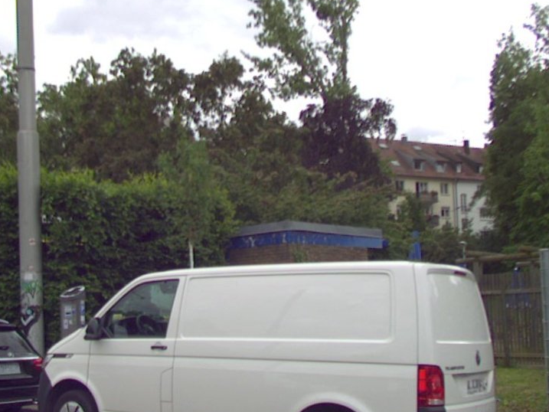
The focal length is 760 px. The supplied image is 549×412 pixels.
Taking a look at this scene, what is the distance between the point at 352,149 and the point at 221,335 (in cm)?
4769

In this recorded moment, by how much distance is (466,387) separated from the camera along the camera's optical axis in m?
6.32

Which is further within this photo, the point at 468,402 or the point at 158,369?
the point at 158,369

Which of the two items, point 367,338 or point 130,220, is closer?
point 367,338

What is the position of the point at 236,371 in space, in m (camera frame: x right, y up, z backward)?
(-0.33, -1.43, -6.71)

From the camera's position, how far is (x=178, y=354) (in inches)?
278

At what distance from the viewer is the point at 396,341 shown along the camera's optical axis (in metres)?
6.11

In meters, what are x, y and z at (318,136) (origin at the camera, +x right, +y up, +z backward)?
(2.74, 4.43, -52.92)

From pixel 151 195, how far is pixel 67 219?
2.30 meters

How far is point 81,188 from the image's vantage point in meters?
13.8

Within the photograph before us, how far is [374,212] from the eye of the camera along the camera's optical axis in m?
25.7

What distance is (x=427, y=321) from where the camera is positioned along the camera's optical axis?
239 inches

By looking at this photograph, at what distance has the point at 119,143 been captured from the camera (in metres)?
33.0

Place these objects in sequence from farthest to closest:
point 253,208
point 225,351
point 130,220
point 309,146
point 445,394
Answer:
point 309,146, point 253,208, point 130,220, point 225,351, point 445,394

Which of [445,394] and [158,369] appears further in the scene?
[158,369]

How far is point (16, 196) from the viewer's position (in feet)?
46.0

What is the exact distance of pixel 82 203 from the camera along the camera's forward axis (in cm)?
1395

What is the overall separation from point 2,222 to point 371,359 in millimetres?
10907

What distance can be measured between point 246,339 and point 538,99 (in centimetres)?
857

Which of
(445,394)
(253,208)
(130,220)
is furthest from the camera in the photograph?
(253,208)

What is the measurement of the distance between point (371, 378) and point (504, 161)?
206ft

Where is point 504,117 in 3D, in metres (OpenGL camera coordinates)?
(18.80, 6.93, -68.45)

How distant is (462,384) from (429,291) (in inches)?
30.3
